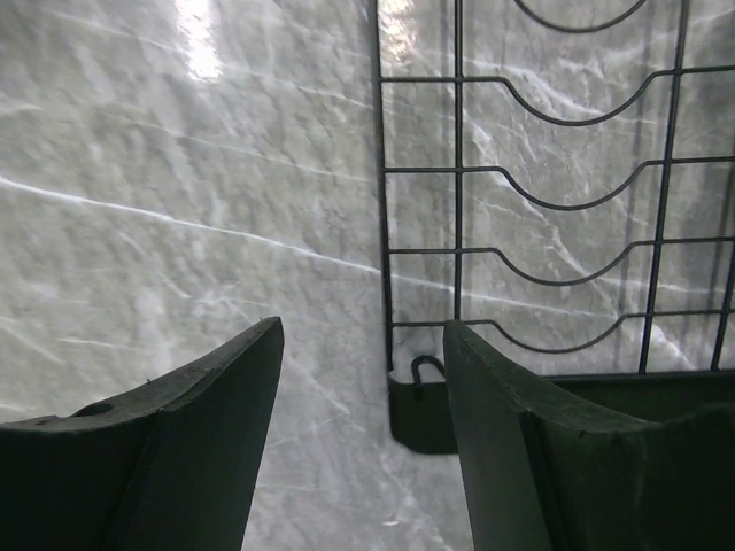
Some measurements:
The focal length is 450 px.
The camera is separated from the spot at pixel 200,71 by 20.0 centimetres.
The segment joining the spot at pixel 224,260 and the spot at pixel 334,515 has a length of 17.0 centimetres.
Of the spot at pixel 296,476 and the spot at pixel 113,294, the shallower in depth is the spot at pixel 113,294.
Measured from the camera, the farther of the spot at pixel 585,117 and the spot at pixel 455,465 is the spot at pixel 455,465.
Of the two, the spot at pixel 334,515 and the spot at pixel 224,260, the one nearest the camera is the spot at pixel 224,260.
